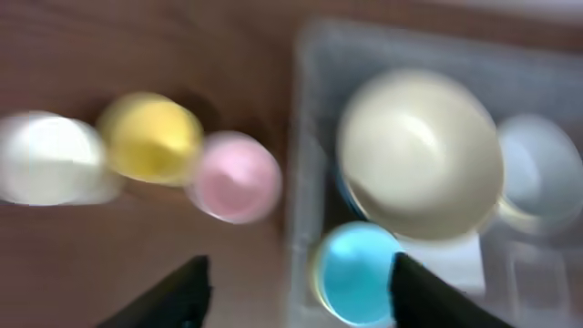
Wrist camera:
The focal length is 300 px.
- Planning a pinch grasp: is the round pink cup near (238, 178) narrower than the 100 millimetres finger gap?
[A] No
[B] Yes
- B
